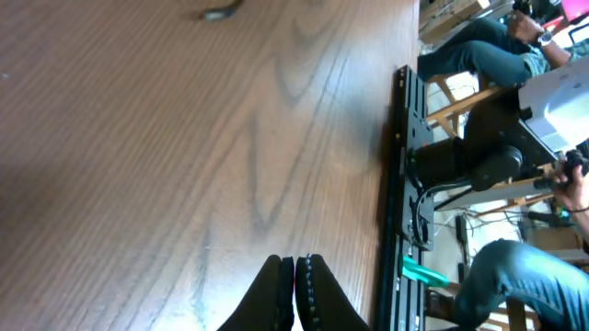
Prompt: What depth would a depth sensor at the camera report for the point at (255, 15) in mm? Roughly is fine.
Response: 328

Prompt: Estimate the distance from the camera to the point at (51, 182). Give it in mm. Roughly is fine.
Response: 173

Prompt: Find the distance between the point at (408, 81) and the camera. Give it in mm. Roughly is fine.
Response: 494

